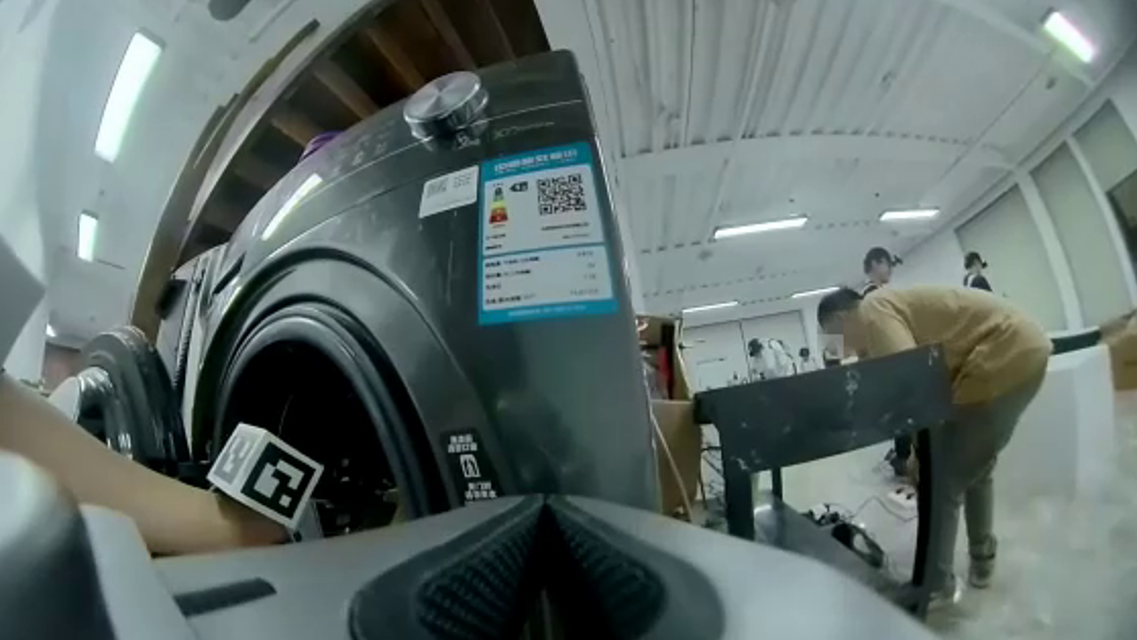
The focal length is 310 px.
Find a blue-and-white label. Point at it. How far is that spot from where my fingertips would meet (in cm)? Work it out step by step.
Where the fingertips would meet: at (525, 493), depth: about 10.7 cm
Blue-and-white label: at (545, 231), depth: about 15.5 cm
Ahead = object depth - fingertip depth = 15.5 - 10.7 = 4.8 cm
Right of the fingertips: about 0.7 cm
Down from the fingertips: about -11.4 cm
Straight-line distance = sqrt(ahead^2 + right^2 + down^2) = sqrt(4.8^2 + 0.7^2 + (-11.4)^2) = 12.4 cm
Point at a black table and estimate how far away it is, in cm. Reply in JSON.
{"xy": [822, 412], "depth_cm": 41.0}
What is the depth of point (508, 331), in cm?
14.9
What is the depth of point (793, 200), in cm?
287.6
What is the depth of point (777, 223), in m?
2.90
